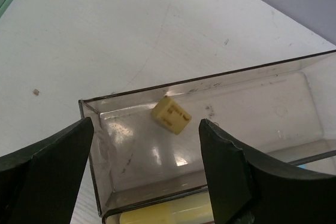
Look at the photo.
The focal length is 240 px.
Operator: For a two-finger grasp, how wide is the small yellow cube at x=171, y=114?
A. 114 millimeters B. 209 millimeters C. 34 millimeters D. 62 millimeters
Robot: C.
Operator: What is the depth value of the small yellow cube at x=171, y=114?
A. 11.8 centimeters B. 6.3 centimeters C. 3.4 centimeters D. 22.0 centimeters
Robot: D.
